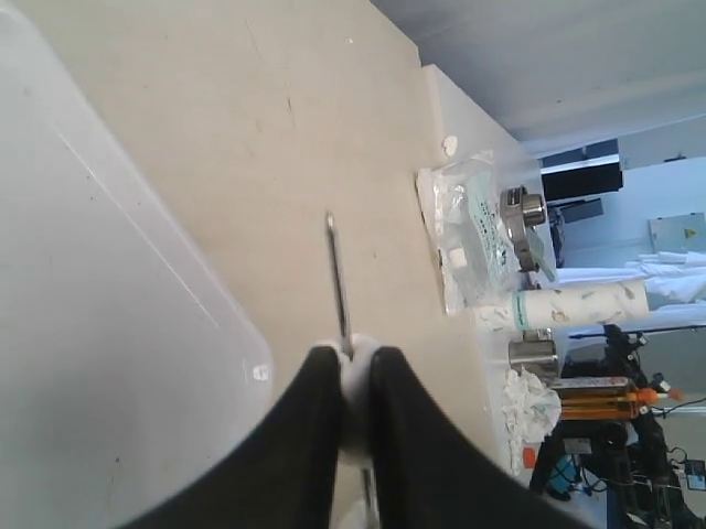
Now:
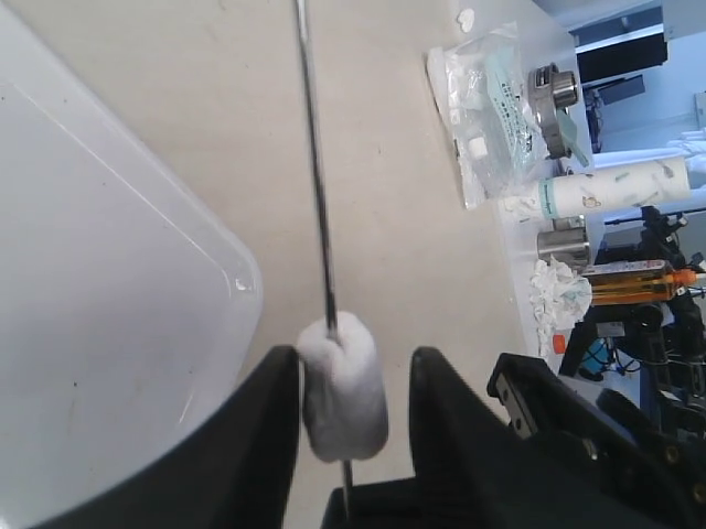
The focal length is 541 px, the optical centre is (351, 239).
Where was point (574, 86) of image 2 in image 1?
[541, 208]
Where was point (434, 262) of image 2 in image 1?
[417, 365]
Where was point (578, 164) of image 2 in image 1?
[545, 279]
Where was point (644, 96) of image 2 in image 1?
[603, 218]
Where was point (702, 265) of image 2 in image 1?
[662, 385]
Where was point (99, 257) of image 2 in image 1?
[146, 341]
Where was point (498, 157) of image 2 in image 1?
[475, 267]
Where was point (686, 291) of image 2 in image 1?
[649, 410]
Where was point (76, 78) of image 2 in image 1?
[145, 185]
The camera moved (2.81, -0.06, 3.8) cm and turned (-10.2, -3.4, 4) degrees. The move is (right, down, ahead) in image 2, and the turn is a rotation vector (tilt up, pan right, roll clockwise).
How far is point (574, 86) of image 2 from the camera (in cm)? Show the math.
In image 1: (541, 208)
Lens distortion: small
Corrected for the turn = (541, 208) rotated by (10.2, 3.4, -4) degrees = (578, 92)
Shift in y = 92 - 86 = 6 px, too small to triangulate
Depth by eye ≈ 114.5 cm
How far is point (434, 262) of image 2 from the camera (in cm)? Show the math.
In image 1: (417, 365)
Lens distortion: small
Corrected for the turn = (417, 365) rotated by (10.2, 3.4, -4) degrees = (453, 261)
Shift in x = 453 - 434 = 19 px
Pixels from centre = 453 - 351 = 102 px
Depth = (focal length · move right - pixels from centre · move ahead) / shift = (541 · 2.81 - 102 · 3.8) / 19 = (1520.21 - 387.6) / 19 = 1132.61 / 19 = 59.6 cm
